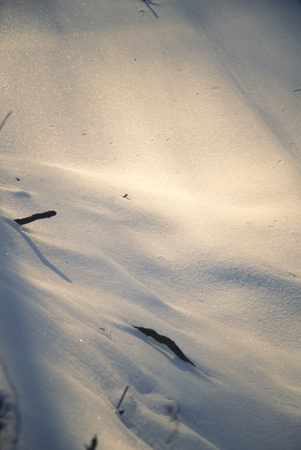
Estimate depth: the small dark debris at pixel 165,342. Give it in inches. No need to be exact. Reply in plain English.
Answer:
The distance from the camera to the small dark debris at pixel 165,342 is 42 in.
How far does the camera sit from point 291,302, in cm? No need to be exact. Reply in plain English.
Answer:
In this image, the depth of point 291,302 is roughly 134 cm.
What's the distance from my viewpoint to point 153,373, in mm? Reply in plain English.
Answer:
Point 153,373 lies at roughly 988 mm from the camera.
